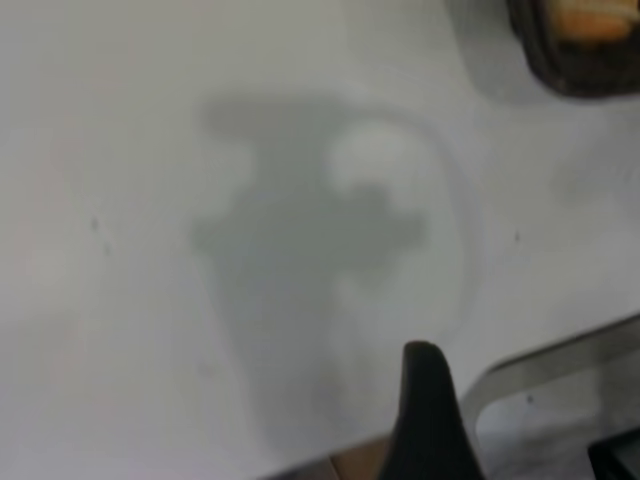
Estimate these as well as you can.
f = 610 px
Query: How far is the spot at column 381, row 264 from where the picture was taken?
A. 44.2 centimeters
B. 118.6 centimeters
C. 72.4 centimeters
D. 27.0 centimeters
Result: A. 44.2 centimeters
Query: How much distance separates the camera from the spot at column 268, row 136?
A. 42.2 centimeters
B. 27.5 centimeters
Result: A. 42.2 centimeters
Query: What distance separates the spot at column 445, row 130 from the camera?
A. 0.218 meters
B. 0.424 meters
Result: B. 0.424 meters
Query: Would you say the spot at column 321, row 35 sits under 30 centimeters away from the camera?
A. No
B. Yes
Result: A. No
